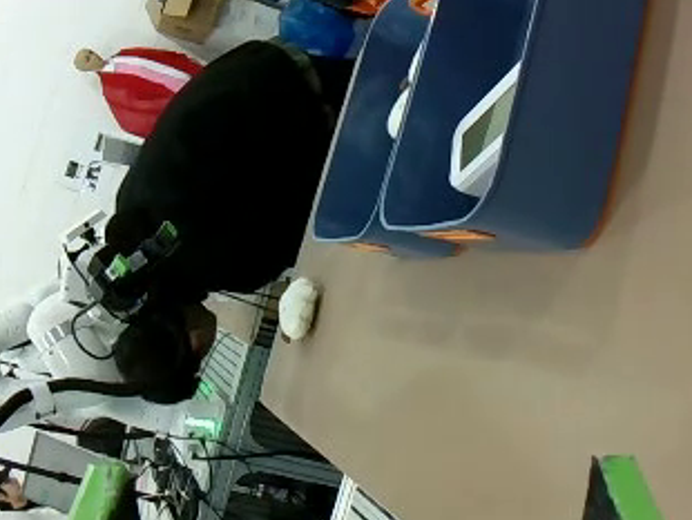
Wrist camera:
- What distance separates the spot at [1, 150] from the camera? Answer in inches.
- Roughly 184.7 inches.
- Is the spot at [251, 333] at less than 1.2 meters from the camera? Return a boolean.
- false
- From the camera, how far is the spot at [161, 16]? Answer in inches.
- Somewhere near 190.2 inches.
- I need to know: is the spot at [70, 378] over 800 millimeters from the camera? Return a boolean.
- true
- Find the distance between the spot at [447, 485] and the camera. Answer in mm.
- Its depth is about 634 millimeters.
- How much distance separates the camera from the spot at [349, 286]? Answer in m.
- Approximately 1.008 meters.
